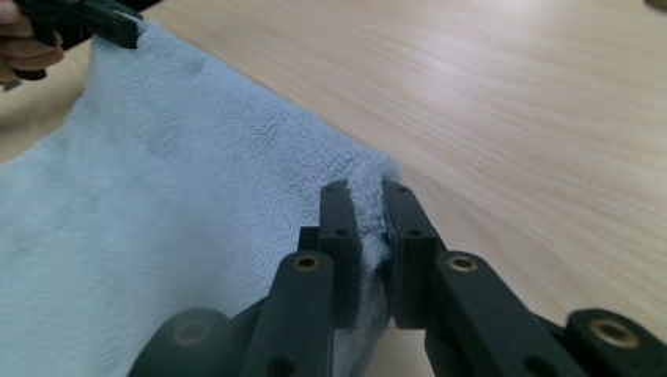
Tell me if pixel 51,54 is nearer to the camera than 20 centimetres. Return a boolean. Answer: false
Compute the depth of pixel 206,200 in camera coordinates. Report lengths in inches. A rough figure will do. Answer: about 8 inches
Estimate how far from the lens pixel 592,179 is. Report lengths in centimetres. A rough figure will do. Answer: about 18 centimetres
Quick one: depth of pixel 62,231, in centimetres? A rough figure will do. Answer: about 23 centimetres
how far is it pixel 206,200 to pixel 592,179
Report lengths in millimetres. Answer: about 219 millimetres
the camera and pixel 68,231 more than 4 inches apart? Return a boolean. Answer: true
